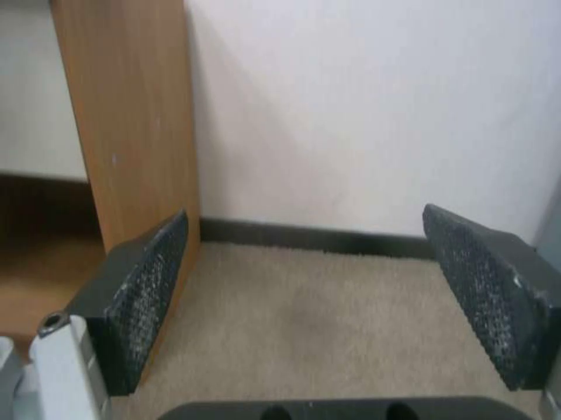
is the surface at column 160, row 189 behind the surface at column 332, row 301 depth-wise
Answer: No.
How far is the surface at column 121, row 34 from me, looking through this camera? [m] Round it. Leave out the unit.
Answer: 0.36
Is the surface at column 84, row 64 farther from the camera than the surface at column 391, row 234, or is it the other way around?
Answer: surface at column 391, row 234
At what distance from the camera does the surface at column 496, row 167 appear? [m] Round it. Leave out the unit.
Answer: 0.66
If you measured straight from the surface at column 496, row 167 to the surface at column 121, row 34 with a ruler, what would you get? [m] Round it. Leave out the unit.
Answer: 0.77
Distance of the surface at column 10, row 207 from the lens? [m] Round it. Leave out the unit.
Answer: 0.62
